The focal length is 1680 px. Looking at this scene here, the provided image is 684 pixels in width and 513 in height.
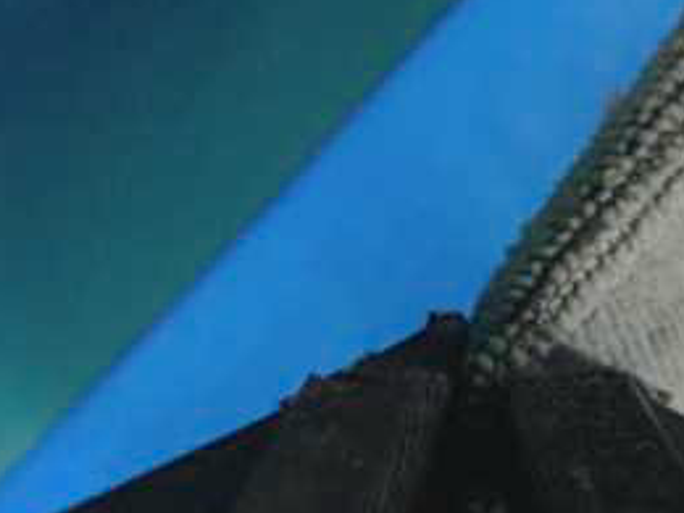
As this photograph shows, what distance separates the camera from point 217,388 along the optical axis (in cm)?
38.8

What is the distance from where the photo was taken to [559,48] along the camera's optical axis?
1.385ft

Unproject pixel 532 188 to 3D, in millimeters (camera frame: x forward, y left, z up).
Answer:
(411, -47, 17)

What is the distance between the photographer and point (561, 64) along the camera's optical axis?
0.421 metres

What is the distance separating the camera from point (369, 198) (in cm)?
40.7

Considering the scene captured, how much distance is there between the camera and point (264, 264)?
398 millimetres

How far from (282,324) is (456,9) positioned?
0.303ft

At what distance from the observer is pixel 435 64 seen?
418 millimetres

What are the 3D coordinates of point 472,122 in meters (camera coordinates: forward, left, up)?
(0.416, -0.032, 0.033)

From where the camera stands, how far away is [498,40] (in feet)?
1.384

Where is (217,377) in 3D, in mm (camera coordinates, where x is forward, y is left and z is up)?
(388, 29, -28)

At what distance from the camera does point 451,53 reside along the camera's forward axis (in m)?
0.419

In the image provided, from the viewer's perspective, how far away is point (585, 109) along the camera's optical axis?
0.418 m
